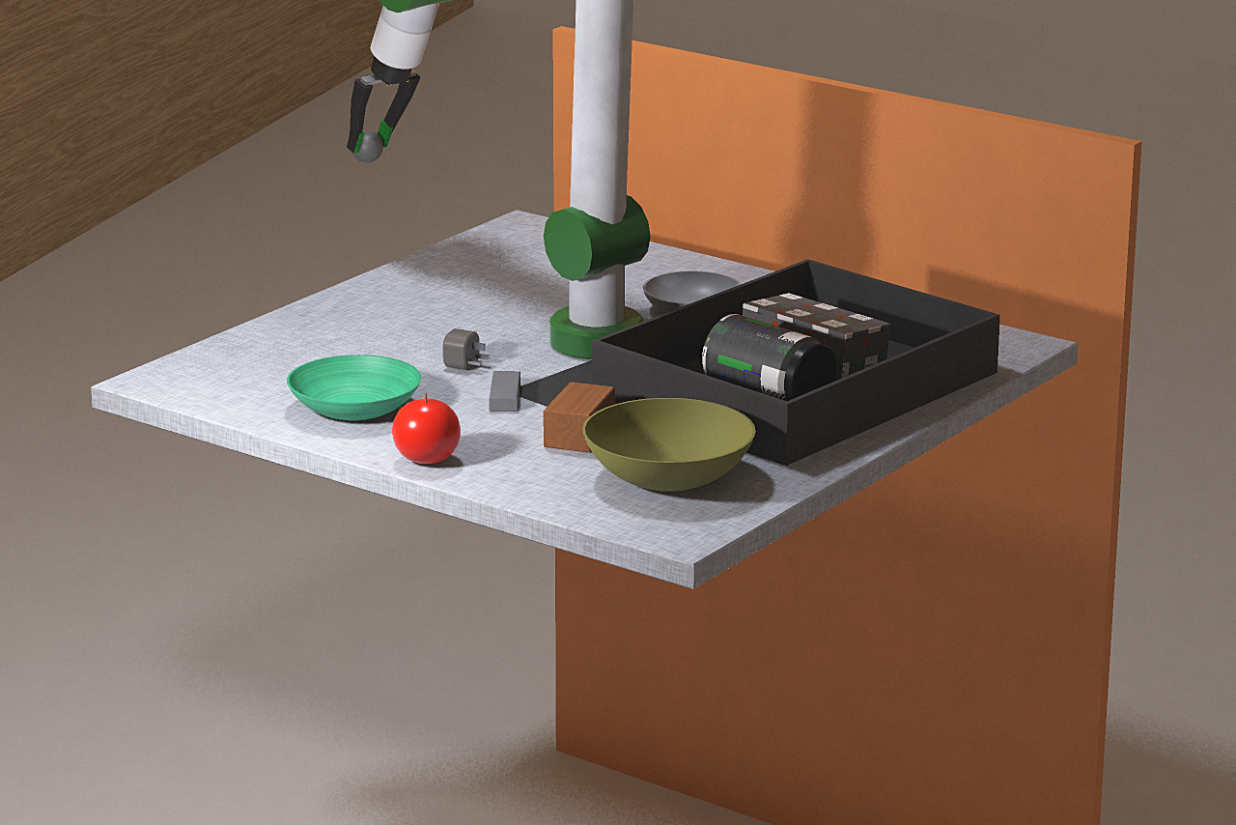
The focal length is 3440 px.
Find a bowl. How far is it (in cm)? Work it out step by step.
Pixel: (668, 441)
Edge pixels: (588, 444), (749, 444)
Span in the image = 749 - 588 = 161 px
Physical span ≈ 18.1 cm
Depth = focal length × physical span / span in the image = 3440 × 18.1 / 161 = 386.7 cm
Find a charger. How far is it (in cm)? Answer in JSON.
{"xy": [463, 350], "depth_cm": 416.2}
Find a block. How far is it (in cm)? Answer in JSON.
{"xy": [504, 391], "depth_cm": 406.8}
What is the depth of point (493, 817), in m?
4.970
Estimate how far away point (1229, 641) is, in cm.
552.4
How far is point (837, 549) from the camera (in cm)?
473.2
